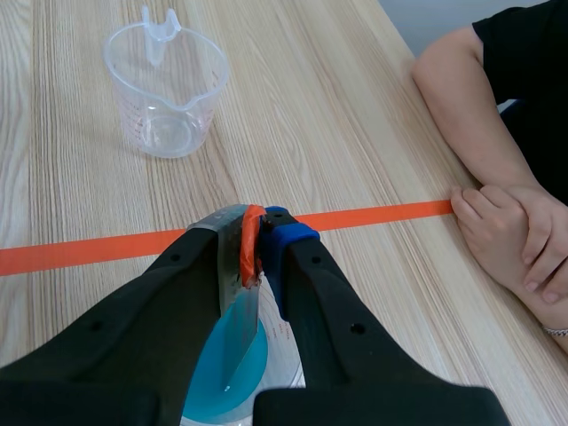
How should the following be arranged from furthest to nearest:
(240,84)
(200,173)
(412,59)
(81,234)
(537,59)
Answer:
1. (412,59)
2. (537,59)
3. (240,84)
4. (200,173)
5. (81,234)

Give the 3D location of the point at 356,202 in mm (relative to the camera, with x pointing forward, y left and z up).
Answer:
(384, -74, 9)

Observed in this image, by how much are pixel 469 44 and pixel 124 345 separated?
1.906 feet

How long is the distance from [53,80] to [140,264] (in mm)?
208

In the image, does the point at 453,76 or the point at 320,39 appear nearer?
the point at 453,76

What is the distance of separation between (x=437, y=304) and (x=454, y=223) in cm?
12.1

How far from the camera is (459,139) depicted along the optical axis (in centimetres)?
47.9

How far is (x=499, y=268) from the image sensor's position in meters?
0.384

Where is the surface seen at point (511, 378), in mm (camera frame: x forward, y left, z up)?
(336, -218, -165)

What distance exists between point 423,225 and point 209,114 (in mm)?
269

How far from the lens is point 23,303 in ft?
0.755

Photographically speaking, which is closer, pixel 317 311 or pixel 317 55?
pixel 317 311

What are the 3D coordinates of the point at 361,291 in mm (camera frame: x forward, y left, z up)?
(329, -68, -76)

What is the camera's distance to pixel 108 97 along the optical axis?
1.116ft

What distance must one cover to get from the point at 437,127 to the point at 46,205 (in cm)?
49.8

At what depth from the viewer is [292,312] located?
100 mm

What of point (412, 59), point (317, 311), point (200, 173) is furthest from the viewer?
point (412, 59)

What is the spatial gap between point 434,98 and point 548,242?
262 millimetres

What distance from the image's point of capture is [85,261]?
10.12 inches

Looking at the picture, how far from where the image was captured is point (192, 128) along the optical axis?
28.6 centimetres

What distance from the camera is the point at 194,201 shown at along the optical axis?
1.034 feet

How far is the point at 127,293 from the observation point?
0.073 m

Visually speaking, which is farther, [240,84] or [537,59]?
[537,59]
